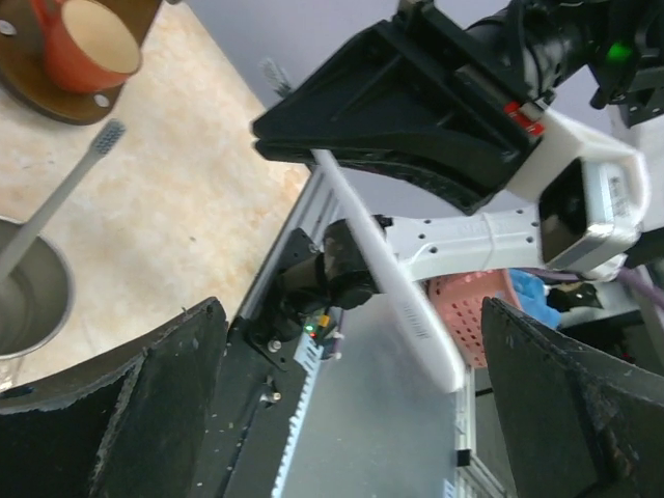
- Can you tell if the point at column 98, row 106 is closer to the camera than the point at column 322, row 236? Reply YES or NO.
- YES
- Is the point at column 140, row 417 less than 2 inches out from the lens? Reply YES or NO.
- NO
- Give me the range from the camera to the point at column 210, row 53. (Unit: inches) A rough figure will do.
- approximately 24 inches
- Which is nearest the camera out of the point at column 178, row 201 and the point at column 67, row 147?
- the point at column 67, row 147
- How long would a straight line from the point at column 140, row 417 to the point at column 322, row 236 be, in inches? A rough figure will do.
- approximately 23 inches
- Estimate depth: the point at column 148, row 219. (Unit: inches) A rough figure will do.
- approximately 17 inches
